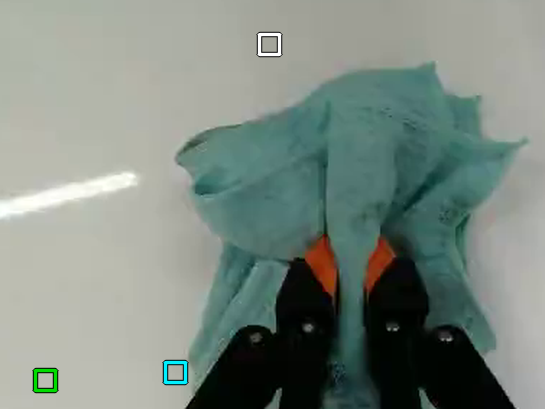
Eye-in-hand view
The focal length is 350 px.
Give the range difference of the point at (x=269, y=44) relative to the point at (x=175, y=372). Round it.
3 centimetres

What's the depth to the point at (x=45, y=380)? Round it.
23 centimetres

